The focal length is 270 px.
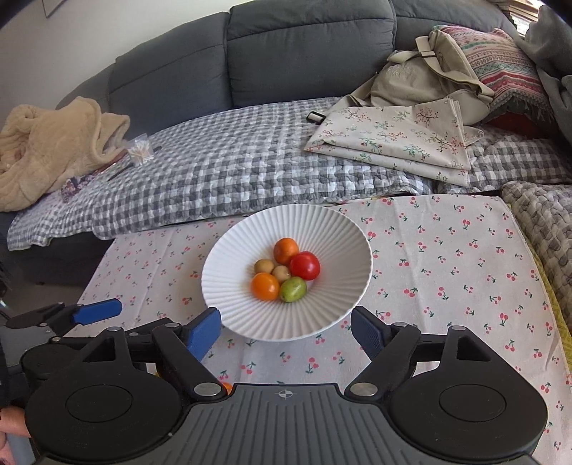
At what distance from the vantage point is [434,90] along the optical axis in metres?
0.492

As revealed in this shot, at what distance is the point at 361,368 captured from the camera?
252 millimetres

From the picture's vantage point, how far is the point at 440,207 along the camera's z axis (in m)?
0.363

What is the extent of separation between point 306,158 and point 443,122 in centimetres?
29.4

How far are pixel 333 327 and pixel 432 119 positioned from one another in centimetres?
45.7

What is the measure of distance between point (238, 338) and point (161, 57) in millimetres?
1083

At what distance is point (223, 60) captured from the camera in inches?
30.67

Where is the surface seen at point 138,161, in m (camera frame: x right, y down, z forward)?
(-0.419, -0.243, 0.643)

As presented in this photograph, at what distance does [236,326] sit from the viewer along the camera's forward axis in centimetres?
27.9

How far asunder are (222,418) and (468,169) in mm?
488

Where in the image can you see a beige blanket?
(53, 150)

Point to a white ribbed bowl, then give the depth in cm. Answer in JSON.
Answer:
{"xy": [232, 257], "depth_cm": 36.8}

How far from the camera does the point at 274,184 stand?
0.456 metres

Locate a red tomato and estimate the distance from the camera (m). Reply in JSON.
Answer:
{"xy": [305, 265], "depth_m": 0.327}

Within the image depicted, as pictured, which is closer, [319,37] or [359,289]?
[359,289]

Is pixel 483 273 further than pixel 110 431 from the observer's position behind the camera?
Yes

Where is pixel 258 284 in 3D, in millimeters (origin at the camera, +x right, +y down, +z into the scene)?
(-34, 44, 320)

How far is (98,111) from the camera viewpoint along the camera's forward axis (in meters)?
0.821

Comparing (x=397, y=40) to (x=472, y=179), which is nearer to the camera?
(x=472, y=179)

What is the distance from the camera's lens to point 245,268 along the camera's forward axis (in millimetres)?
363
